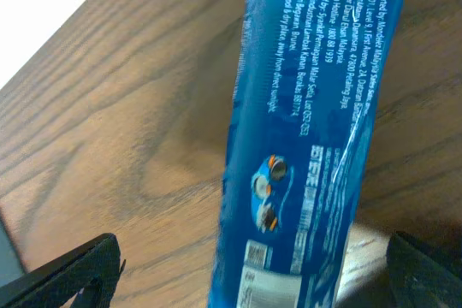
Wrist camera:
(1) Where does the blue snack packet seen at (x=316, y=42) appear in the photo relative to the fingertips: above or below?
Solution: Above
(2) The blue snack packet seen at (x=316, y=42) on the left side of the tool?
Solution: No
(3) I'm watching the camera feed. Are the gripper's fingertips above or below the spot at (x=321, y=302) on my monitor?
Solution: Above
